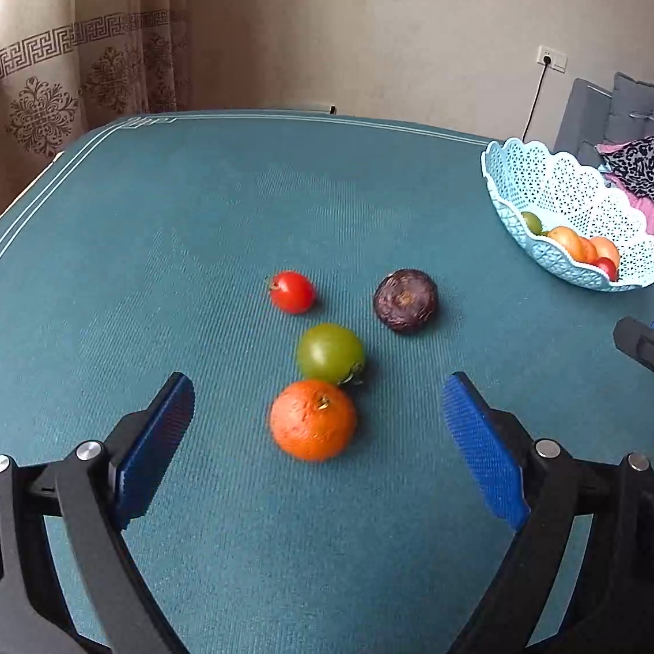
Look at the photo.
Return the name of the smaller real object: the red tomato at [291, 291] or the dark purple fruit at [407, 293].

The red tomato

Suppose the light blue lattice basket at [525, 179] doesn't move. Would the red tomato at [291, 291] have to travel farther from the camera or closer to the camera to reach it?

Farther

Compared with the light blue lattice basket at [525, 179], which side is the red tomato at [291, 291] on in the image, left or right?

Left

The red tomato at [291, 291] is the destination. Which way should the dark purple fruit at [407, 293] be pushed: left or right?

Left

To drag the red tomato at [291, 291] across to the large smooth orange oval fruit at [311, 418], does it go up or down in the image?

Down

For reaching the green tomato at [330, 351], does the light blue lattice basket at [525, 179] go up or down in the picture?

Down

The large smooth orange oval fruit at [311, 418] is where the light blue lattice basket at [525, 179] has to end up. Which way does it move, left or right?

Left

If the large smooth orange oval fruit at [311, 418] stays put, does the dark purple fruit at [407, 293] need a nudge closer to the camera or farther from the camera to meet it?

Closer

